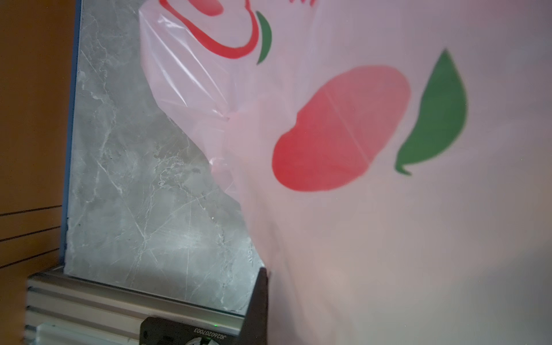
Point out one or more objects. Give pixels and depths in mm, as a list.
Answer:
- upside-down serial label (210, 334): 257 mm

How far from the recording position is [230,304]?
257mm

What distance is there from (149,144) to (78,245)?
0.617 ft

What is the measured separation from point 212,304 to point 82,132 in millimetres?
309

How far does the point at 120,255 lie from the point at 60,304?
0.13m

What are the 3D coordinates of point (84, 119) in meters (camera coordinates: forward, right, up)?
(0.295, -0.286, 0.073)

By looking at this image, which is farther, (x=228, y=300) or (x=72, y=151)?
(x=72, y=151)

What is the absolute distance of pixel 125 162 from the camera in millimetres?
283

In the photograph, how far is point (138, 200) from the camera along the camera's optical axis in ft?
0.92

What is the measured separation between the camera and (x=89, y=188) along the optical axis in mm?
292

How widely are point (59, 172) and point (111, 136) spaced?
0.13 metres

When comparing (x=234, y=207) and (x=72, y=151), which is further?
(x=72, y=151)

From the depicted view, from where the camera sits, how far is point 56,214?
0.33 metres

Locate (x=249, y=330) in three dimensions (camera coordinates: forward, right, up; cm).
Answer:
(6.1, -0.7, -4.8)

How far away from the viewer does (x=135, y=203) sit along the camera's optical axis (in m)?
0.28

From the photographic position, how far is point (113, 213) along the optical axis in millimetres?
285

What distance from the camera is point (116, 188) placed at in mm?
285

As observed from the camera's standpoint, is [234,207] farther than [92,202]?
No
